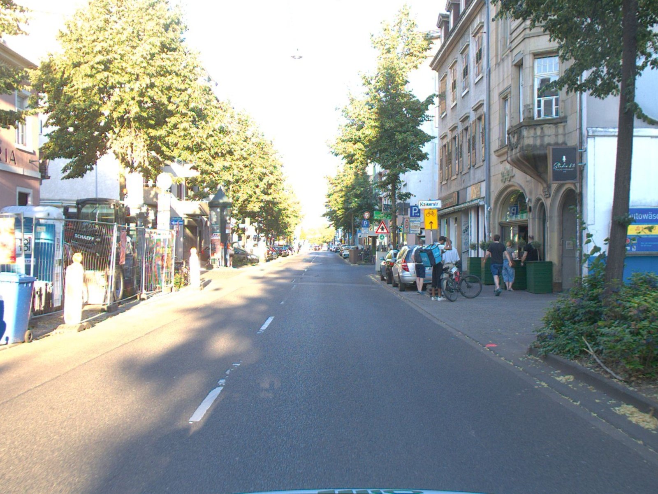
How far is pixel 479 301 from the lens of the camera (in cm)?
1847

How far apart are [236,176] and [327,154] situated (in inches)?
673

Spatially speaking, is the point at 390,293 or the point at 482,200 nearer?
the point at 390,293

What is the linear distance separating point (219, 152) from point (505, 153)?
36.5 ft

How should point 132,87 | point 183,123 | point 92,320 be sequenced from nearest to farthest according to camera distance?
point 92,320, point 132,87, point 183,123

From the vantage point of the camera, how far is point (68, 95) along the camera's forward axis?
23460 mm

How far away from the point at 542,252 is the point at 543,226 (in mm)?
849

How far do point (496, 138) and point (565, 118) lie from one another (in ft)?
24.7

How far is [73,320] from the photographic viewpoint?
12615 mm

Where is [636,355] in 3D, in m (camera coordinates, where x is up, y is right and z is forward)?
(-1.15, 3.41, 7.34)

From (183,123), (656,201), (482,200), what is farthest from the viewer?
(482,200)

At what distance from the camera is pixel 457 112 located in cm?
3567

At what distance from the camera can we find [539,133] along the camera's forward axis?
2063 centimetres

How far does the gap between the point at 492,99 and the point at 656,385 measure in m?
23.2

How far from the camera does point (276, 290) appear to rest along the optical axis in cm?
2374

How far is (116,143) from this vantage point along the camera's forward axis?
23.0m

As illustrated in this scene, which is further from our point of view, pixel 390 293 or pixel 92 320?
pixel 390 293

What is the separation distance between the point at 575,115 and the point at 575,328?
12.5 metres

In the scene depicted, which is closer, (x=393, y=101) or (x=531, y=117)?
(x=531, y=117)

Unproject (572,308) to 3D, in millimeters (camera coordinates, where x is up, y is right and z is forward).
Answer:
(-805, 3349, 9117)

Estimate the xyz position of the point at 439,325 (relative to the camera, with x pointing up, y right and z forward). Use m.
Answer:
(-1.53, 2.26, 13.62)

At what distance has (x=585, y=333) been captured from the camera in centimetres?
863

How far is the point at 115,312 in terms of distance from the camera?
1588 cm
